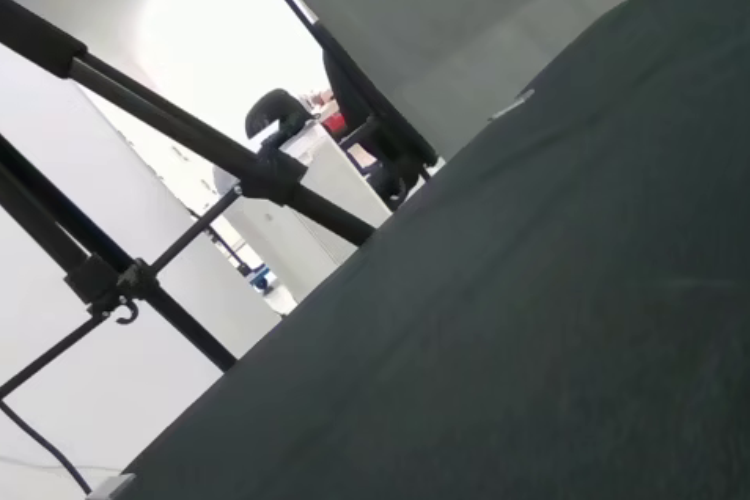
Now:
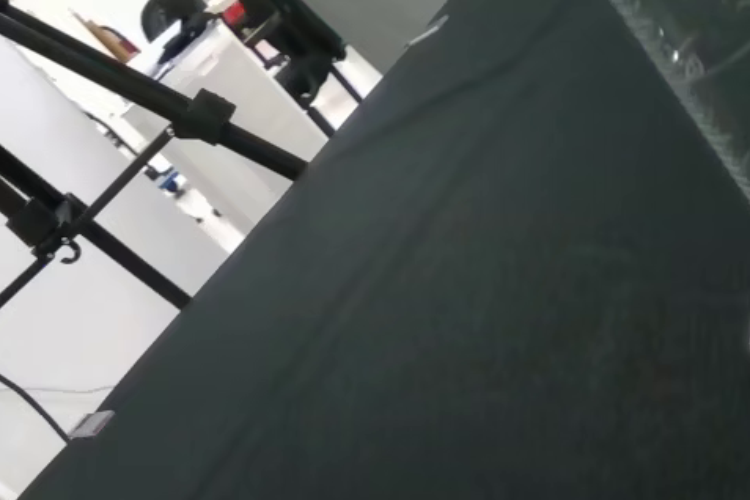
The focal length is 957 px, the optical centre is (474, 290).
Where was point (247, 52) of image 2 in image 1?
[342, 154]
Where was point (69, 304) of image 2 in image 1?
[143, 385]
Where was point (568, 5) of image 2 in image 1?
[666, 58]
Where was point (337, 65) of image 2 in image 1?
[427, 170]
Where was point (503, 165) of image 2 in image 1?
[585, 208]
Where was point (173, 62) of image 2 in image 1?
hidden
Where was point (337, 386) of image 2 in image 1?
[370, 442]
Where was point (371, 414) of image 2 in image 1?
[404, 473]
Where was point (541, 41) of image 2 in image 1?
[635, 93]
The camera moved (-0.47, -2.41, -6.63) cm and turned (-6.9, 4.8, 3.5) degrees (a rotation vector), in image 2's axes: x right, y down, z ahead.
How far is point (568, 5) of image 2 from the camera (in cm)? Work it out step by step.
In image 1: (666, 58)
Lens distortion: small
Without the rotation = (666, 58) rotated by (6.9, -4.8, -3.5) degrees = (571, -74)
Disparity in y = -74 − 5 = -79 px
Pixels from centre = -74 − 290 = -364 px
Depth = (focal length × move down − pixels from centre × move ahead) ÷ disparity = (957 × (-2.41) − (-364) × (-6.63)) ÷ (-79) = (-2306.37 − 2413.32) ÷ (-79) = -4719.69 ÷ (-79) = 59.7 cm
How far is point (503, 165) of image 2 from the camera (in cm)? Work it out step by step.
In image 1: (585, 208)
Lens distortion: small
Without the rotation = (585, 208) rotated by (6.9, -4.8, -3.5) degrees = (497, 87)
Disparity in y = 87 − 165 = -78 px
Pixels from centre = 87 − 290 = -203 px
Depth = (focal length × move down − pixels from centre × move ahead) ÷ disparity = (957 × (-2.41) − (-203) × (-6.63)) ÷ (-78) = (-2306.37 − 1345.89) ÷ (-78) = -3652.26 ÷ (-78) = 46.8 cm
